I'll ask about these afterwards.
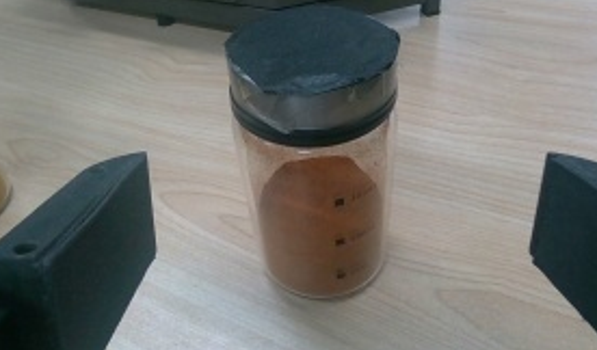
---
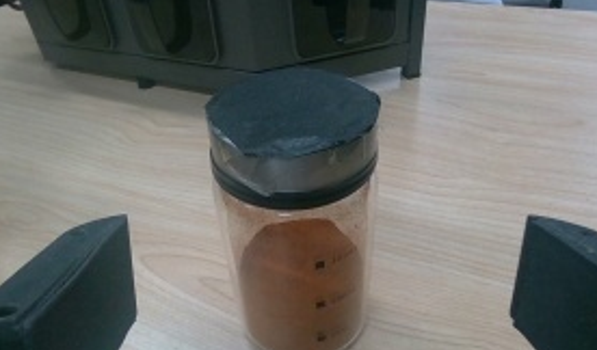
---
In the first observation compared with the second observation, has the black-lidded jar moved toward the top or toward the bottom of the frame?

toward the top

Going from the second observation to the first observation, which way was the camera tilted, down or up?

down

